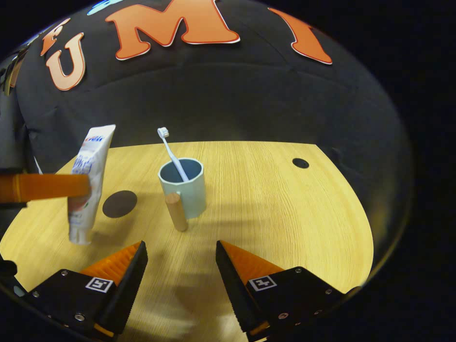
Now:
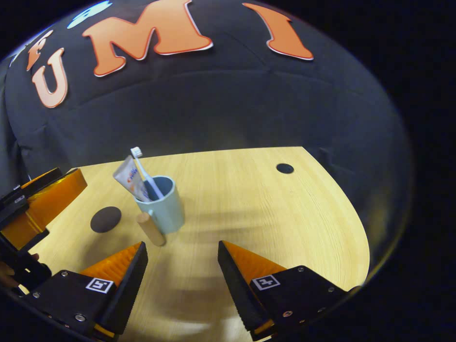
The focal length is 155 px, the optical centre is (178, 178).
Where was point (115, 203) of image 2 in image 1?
[129, 187]
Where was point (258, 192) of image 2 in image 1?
[276, 184]
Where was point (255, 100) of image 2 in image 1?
[276, 95]
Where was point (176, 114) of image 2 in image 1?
[197, 102]
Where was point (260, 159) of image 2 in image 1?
[277, 153]
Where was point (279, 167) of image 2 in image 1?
[295, 161]
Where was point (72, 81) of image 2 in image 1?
[90, 64]
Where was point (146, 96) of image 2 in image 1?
[168, 82]
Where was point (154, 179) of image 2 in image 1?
[180, 161]
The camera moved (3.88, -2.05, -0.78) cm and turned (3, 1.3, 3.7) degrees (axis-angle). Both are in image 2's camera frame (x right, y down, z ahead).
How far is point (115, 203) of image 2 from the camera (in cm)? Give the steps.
Same point in image 1: (129, 187)
Lens distortion: too large to triangulate
Depth ~ 41.2 cm
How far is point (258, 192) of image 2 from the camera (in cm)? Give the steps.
Same point in image 1: (276, 184)
Lens distortion: too large to triangulate
Depth ~ 31.8 cm
